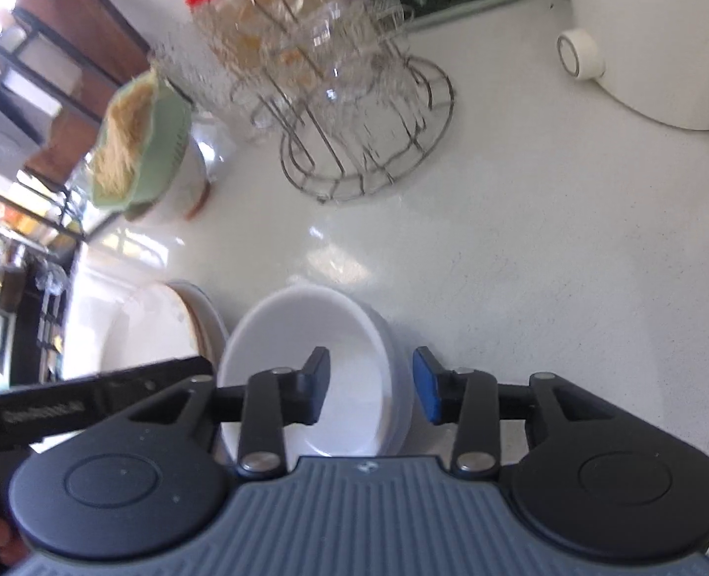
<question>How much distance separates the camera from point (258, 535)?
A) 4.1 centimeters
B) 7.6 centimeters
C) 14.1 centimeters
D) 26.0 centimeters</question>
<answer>A) 4.1 centimeters</answer>
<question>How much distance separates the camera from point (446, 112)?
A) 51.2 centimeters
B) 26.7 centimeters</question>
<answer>B) 26.7 centimeters</answer>
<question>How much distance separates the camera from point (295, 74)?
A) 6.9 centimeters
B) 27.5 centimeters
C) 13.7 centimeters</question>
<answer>B) 27.5 centimeters</answer>
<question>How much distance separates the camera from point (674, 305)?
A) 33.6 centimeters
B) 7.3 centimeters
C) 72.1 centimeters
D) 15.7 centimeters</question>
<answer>D) 15.7 centimeters</answer>
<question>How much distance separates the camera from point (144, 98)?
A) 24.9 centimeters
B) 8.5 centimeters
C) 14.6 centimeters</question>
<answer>A) 24.9 centimeters</answer>
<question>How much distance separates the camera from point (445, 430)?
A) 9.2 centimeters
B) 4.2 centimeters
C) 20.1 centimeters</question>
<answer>C) 20.1 centimeters</answer>
